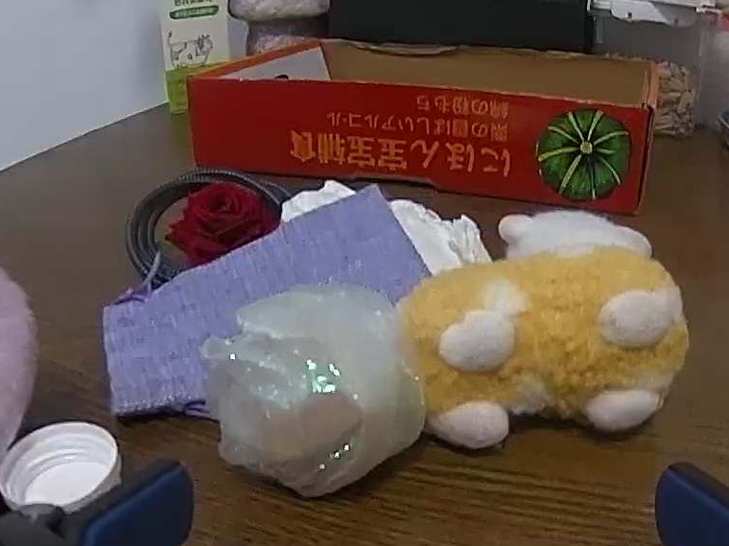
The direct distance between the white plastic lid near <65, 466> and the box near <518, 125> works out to 0.329m.
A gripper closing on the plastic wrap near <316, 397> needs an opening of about 0.057m.
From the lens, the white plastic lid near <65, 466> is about 0.195m away.
